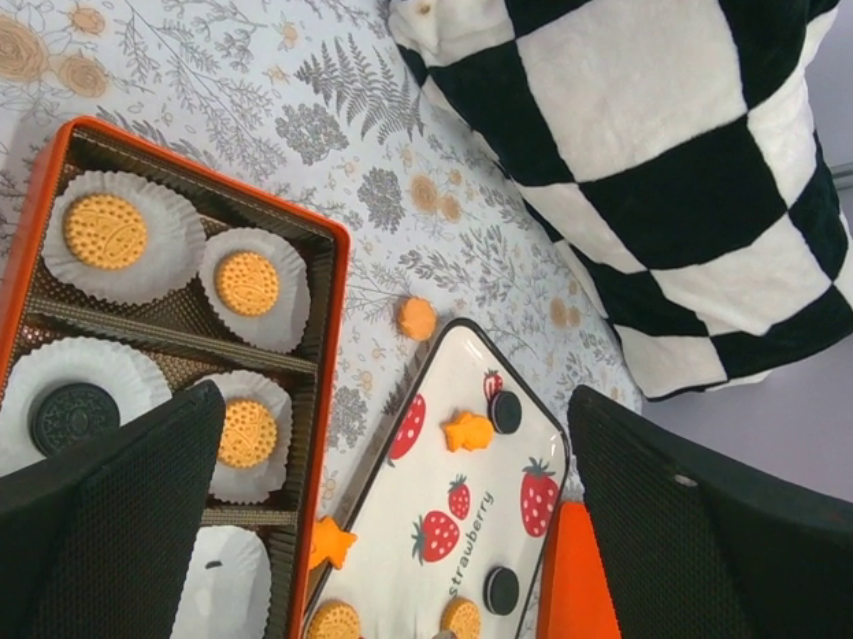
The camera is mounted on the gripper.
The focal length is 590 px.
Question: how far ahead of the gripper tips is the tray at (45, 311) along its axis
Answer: Roughly 0.118 metres.

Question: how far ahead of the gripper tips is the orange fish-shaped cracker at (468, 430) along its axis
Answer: Roughly 0.204 metres.

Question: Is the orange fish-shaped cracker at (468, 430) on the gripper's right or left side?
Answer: Right.

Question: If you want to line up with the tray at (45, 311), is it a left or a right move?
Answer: Left.

